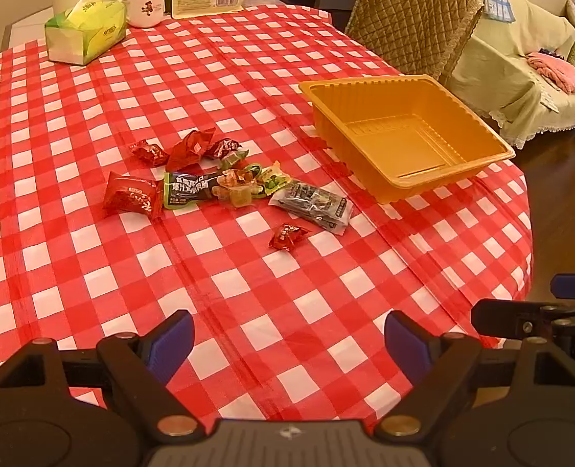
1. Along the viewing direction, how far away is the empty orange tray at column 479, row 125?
about 21.0 inches
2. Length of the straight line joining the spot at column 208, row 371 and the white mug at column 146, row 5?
about 28.1 inches
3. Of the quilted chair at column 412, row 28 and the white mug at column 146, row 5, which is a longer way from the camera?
the quilted chair
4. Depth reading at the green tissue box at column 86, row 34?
about 20.5 inches
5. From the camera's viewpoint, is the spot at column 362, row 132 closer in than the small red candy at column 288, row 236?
no
